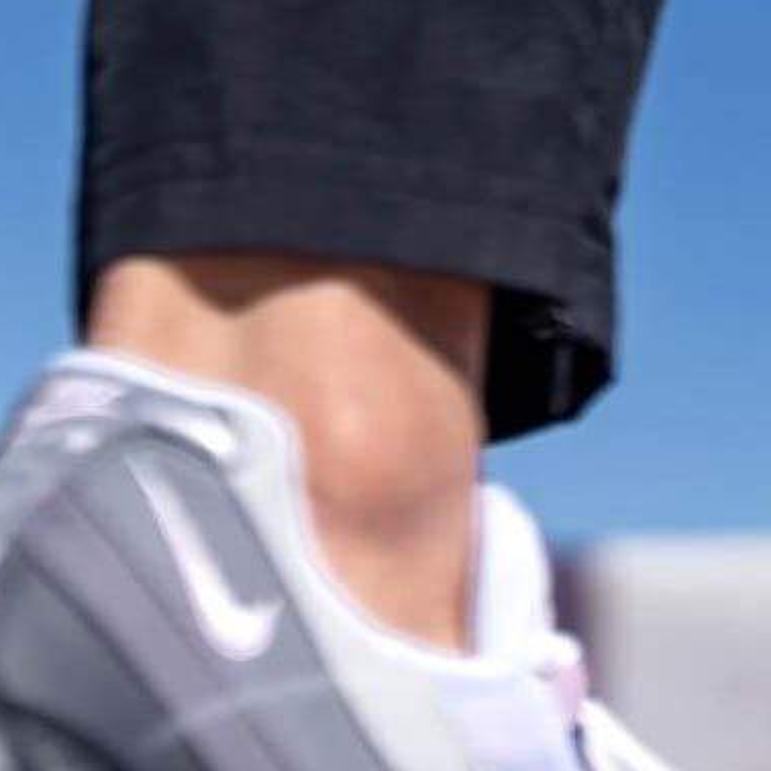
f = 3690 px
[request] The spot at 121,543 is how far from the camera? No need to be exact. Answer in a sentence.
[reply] It's about 671 mm away.
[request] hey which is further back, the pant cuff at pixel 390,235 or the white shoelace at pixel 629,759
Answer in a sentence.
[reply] The white shoelace is deeper.
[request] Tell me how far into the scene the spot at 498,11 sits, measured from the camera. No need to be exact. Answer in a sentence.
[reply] I'd say 681 mm.
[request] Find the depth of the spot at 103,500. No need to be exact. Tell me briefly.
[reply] 675 mm from the camera.
